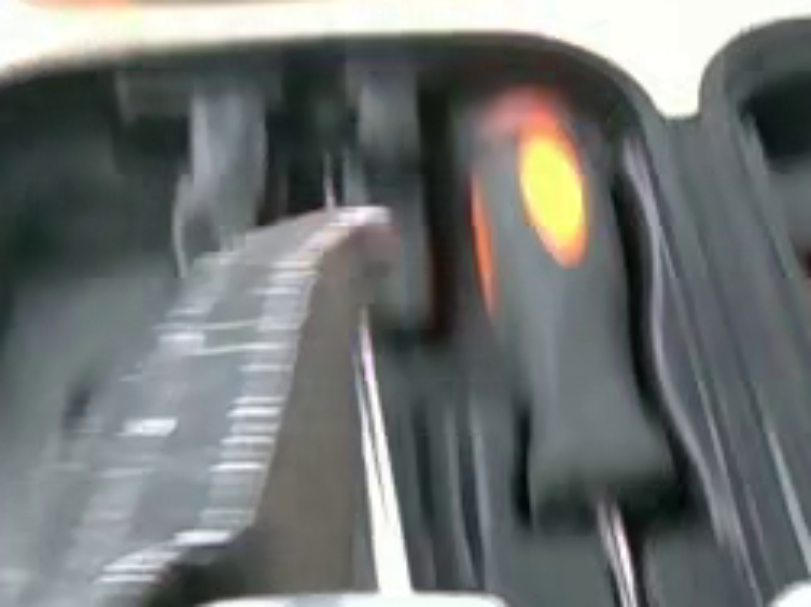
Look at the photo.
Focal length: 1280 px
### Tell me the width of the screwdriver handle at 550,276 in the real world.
about 2.3 cm

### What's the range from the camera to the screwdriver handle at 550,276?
about 21.7 cm

